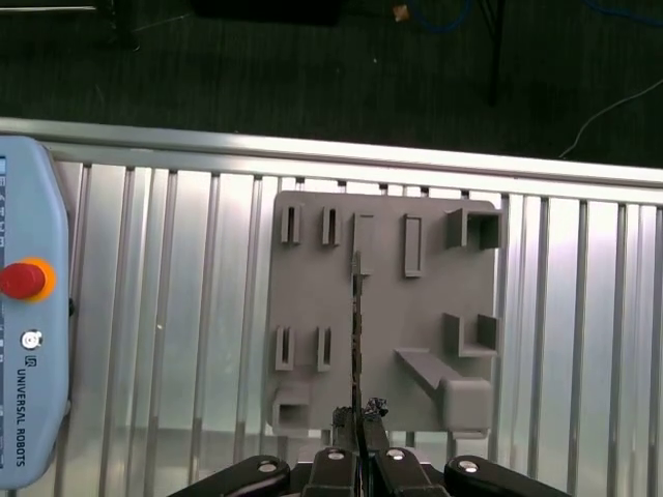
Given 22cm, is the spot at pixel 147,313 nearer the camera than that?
No.
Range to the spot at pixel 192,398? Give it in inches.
14.7in.
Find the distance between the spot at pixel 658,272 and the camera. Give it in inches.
15.8in.
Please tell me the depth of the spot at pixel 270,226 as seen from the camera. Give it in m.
0.381m.
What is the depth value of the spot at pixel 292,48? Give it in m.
1.203m.
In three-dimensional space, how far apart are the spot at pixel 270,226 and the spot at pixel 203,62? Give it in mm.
1015mm.
